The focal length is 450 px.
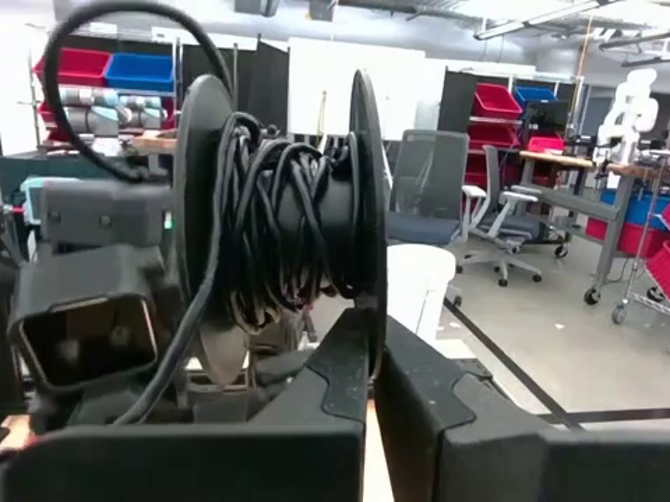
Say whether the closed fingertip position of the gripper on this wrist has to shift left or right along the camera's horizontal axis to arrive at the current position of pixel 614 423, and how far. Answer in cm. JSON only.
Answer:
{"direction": "right", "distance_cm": 117.7}

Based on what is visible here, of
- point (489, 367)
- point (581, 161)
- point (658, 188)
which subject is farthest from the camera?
point (581, 161)

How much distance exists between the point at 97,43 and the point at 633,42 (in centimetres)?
546.6

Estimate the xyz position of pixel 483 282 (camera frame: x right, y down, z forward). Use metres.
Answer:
(1.142, 0.242, 3.491)

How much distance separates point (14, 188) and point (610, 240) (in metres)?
3.587

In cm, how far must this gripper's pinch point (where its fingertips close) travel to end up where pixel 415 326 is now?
188.3

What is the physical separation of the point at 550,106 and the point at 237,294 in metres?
4.934

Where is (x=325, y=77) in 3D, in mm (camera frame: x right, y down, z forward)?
(-91, -1703, 4424)

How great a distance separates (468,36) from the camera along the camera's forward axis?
203.57 inches

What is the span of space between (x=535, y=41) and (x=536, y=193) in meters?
2.641

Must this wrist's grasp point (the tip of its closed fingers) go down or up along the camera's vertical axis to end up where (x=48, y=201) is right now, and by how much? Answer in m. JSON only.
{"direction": "up", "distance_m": 0.044}

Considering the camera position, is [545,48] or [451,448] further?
[545,48]

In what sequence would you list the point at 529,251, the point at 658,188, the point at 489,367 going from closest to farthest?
the point at 489,367, the point at 658,188, the point at 529,251

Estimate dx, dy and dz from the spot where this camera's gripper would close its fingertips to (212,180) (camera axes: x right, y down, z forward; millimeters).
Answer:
(-38, -36, 0)

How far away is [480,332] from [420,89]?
9.277 feet

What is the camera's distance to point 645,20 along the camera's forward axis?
494.0cm

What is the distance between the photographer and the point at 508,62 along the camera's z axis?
526.6 centimetres

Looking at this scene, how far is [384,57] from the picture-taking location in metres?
4.470

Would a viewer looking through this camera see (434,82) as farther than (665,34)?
No

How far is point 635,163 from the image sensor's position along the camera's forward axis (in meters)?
2.990

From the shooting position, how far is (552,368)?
7.577ft

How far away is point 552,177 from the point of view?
3.991 metres

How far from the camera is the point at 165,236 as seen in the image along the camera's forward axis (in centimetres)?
24.5

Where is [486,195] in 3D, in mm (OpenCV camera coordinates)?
(957, -349, 2871)

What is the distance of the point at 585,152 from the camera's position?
3.785m

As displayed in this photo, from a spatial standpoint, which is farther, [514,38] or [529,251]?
[514,38]

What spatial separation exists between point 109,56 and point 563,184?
394.2 centimetres
